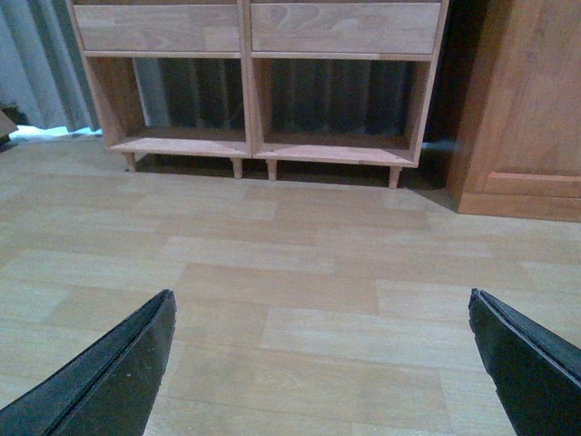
Q: What's the length of the vector from pixel (465,138) to pixel (21,374)? (Unit: centimeters) No need to be exact. Tell me briefly.
A: Around 127 centimeters.
Q: I need the actual distance from pixel (251,342) to pixel (503,71), not the on-screen one. (Unit: centimeters) No need to be exact. Tell me briefly.
A: Best guess: 93 centimeters.
Q: How distant is pixel (398,166) from pixel (417,203)? (Unit: centimeters) No need to be exact. Tell me briefly.
A: Looks like 17 centimeters.
